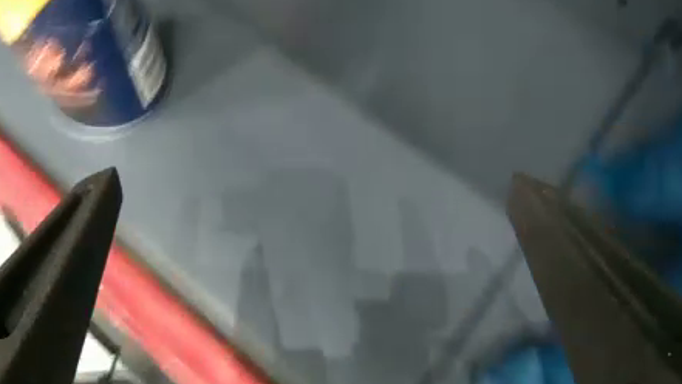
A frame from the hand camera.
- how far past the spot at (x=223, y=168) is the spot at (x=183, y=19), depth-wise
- 0.043 m
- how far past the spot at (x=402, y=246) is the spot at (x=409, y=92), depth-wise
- 0.047 m
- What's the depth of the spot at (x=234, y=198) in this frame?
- 0.266 m
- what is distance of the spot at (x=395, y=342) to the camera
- 0.245 m
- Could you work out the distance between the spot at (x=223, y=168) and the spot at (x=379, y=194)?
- 0.087 m
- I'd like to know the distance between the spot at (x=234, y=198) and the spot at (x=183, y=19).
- 0.133 m
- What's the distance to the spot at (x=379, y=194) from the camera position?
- 0.280 m
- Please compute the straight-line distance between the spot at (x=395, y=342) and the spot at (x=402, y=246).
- 0.050 m
